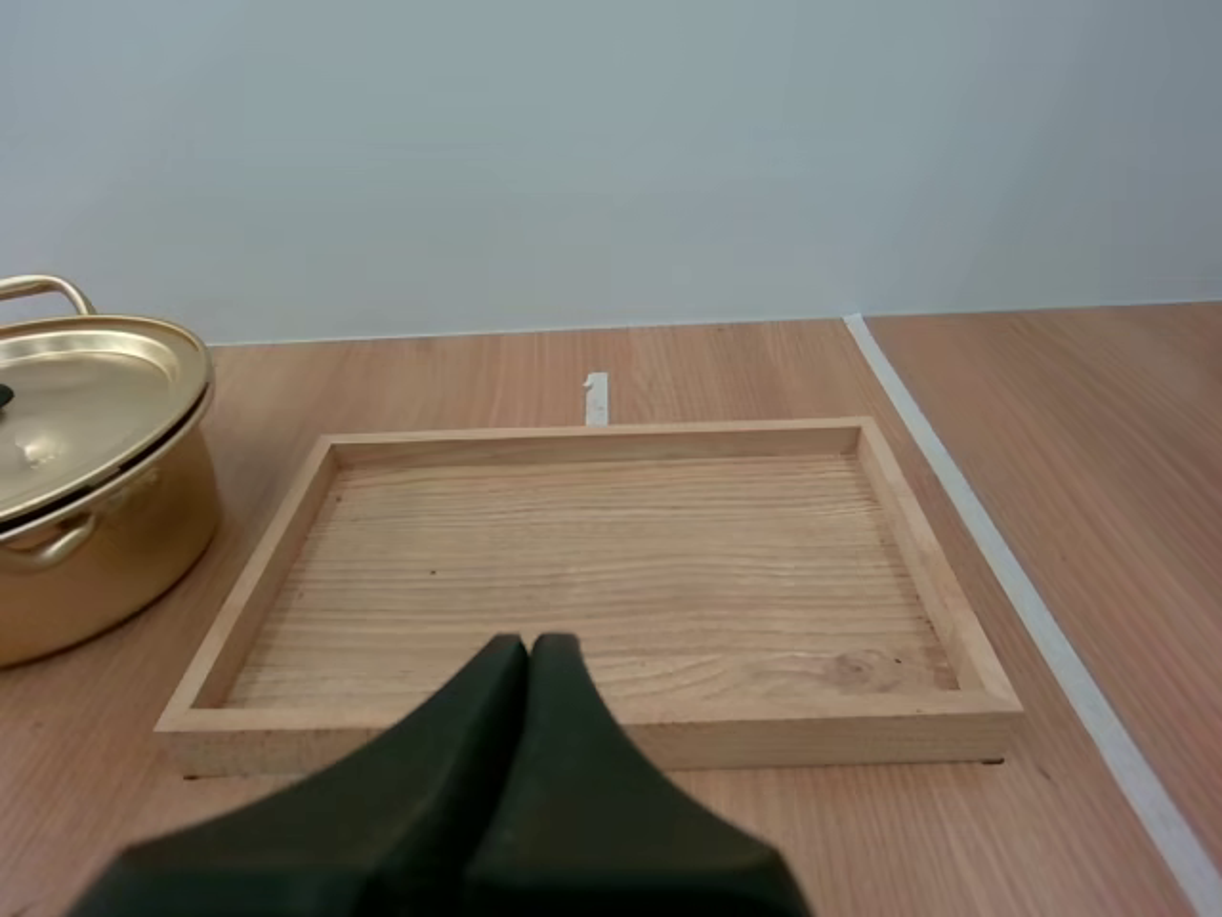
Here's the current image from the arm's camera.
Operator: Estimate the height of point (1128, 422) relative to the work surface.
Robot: 0.0 cm.
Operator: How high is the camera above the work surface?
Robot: 21.8 cm.
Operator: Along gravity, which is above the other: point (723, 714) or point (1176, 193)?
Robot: Point (1176, 193).
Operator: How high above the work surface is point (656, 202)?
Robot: 7.9 cm.
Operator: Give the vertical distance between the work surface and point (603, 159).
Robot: 10.5 cm.
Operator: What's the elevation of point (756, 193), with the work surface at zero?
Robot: 8.2 cm.
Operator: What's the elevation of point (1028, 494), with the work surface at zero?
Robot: 0.0 cm.
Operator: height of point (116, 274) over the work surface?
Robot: 5.2 cm.
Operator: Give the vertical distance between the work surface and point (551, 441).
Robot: 2.1 cm.
